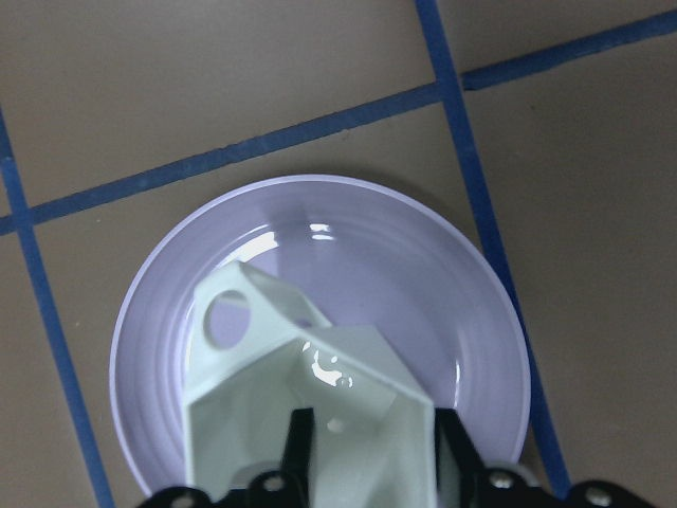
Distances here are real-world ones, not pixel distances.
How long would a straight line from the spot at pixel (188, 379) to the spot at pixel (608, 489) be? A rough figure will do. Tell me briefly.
About 15 cm, straight-line.

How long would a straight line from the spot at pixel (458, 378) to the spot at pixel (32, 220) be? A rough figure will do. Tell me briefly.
About 24 cm, straight-line.

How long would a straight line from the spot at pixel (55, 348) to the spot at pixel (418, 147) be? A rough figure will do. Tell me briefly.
About 22 cm, straight-line.

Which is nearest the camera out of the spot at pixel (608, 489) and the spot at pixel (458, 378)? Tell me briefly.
It looks like the spot at pixel (608, 489) is nearer.

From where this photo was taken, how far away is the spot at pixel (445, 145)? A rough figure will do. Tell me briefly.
It's roughly 24 cm from the lens.

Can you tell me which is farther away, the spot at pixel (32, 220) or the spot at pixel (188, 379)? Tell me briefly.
My answer is the spot at pixel (32, 220).

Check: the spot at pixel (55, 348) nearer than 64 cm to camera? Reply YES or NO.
YES

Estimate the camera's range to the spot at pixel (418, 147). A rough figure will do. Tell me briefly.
I'd estimate 24 cm.

